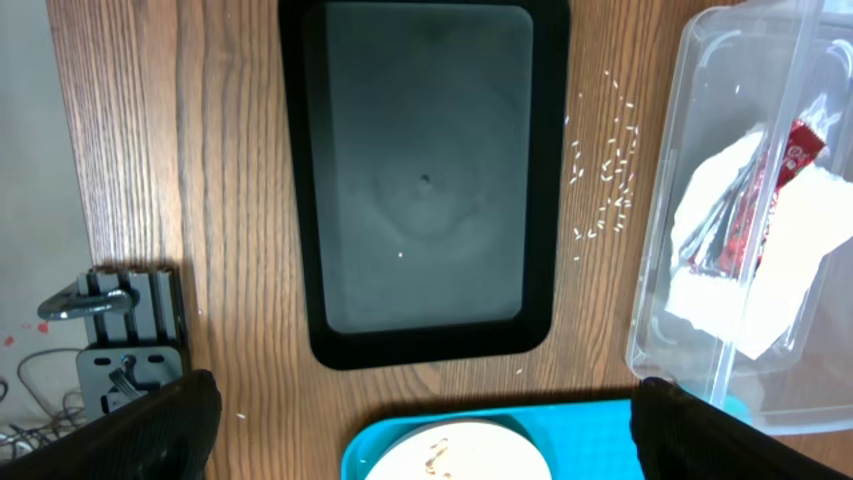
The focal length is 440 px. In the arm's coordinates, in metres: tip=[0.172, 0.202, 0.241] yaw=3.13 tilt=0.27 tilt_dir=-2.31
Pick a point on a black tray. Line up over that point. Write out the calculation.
Black tray: pixel (424, 82)
Spot straight below the gripper: (369, 203)
Offset right in the image ≈ 0.042 m
Offset up in the image ≈ 0.088 m
Image right, in the arm's axes = (cos(yaw), sin(yaw)) = (cos(3.13), sin(3.13)) = (-1.000, 0.012)
Image up, in the arm's axes = (-sin(yaw), cos(yaw)) = (-0.012, -1.000)
Move = offset right × image right + offset up × image up = 0.042 × (-1.000, 0.012) + 0.088 × (-0.012, -1.000) = (-0.043, -0.087) m
New position = tip + move = (0.172, 0.202) + (-0.043, -0.087) = (0.129, 0.115) m
Distance to move = √((-0.043)² + (-0.087)²) = 0.097 m
Lined up before the move (within 0.02 m)? 0.097 ≥ 0.02, so no
